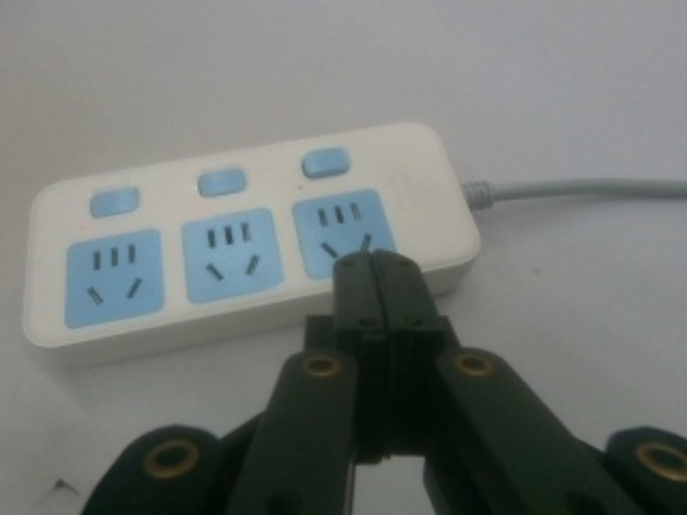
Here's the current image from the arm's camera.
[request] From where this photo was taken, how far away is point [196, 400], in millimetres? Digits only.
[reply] 174
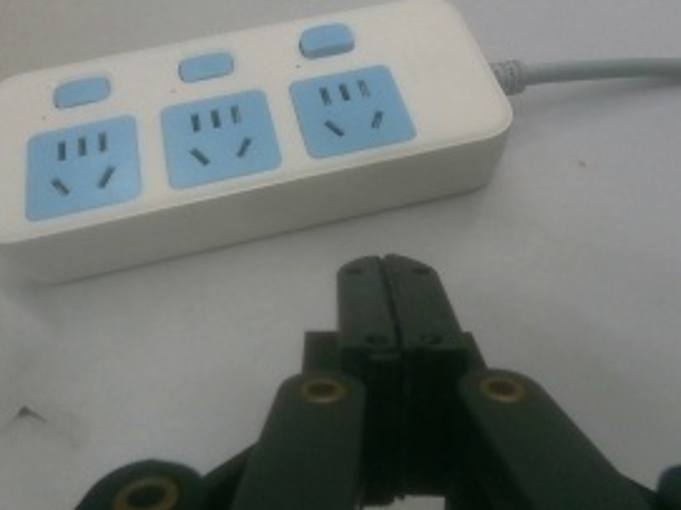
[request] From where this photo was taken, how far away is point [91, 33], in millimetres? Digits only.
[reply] 238
